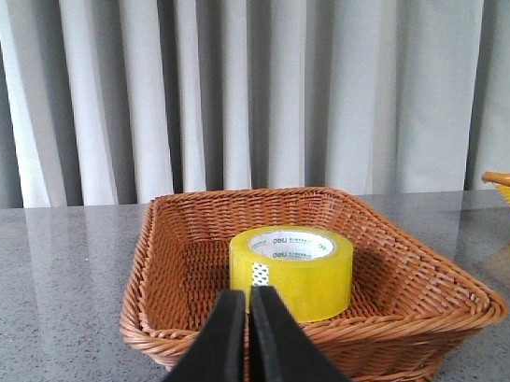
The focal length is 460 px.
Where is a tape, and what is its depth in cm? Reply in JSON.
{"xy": [267, 259], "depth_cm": 37.4}
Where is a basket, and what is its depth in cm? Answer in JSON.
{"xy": [417, 305], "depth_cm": 35.8}
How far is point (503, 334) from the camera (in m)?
0.38
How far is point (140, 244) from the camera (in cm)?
39.3
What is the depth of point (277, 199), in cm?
57.2
